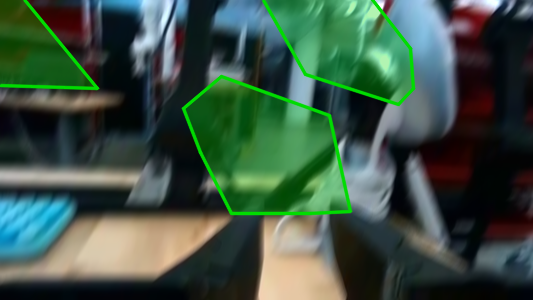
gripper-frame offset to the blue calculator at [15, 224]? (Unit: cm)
28.1 cm left, 11.3 cm down and 17.5 cm forward
